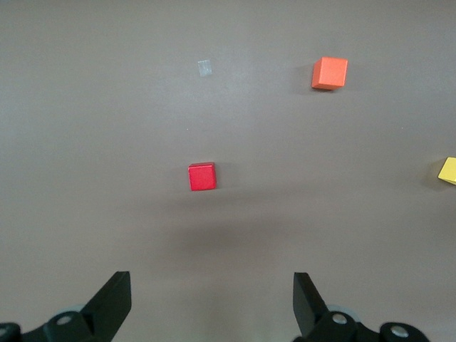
To find the red block at x=202, y=177 in the image after spotting the orange cube at x=329, y=72, should I look right or left?
left

In a Cartesian frame with y pointing up over the image, would subtracting the y of the red block at x=202, y=177 from the y of the orange cube at x=329, y=72 give a negative or positive number?
positive

If this photo were flipped left-to-right, would the orange cube at x=329, y=72 appear to the right or left of the red block at x=202, y=177?
left

If this photo were flipped upside down, would the red block at x=202, y=177 appear below the orange cube at x=329, y=72?
no

